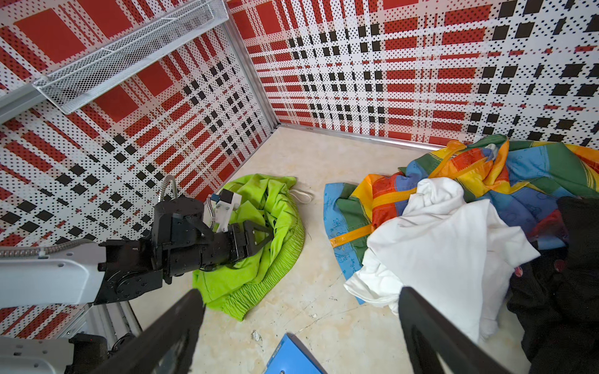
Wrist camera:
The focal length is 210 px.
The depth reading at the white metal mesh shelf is 425 millimeters.
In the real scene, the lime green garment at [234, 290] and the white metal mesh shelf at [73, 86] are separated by 507 millimeters, point to point.
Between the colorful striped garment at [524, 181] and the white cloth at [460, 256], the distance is 254 millimeters.
